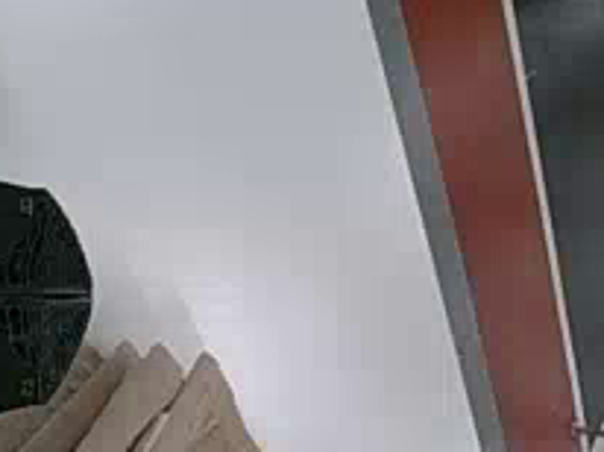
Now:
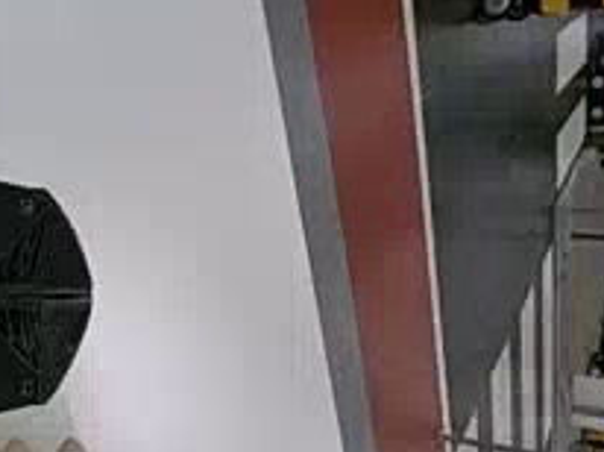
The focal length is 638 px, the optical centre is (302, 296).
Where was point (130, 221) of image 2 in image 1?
[244, 169]
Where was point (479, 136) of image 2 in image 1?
[593, 111]
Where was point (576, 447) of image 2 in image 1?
out of view
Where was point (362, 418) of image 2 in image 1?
[488, 411]
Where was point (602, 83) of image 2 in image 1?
out of view
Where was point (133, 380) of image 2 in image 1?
[257, 318]
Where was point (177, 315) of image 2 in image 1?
[293, 260]
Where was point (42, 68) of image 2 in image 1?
[158, 30]
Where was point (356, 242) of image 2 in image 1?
[468, 230]
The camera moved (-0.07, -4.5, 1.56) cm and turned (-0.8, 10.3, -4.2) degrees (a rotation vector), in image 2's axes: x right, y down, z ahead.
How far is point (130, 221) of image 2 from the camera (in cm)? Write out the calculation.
In image 1: (244, 169)
Lens distortion: small
With the camera's turn undone = (244, 169) rotated by (0.8, -10.3, 4.2) degrees = (135, 147)
Parallax in y = 147 − 221 = -74 px
Pixels from centre = 147 − 296 = -149 px
Depth = (focal length × move down − pixels from centre × move ahead) / parallax = (638 × (-4.5) − (-149) × 1.56) / (-74) = (-2871 − (-232.44)) / (-74) = -2638.56 / (-74) = 35.7 cm
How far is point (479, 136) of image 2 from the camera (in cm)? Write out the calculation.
In image 1: (593, 111)
Lens distortion: small
With the camera's turn undone = (593, 111) rotated by (0.8, -10.3, 4.2) degrees = (477, 130)
Parallax in y = 130 − 136 = -6 px, too small to triangulate
Depth by eye ≈ 391.9 cm
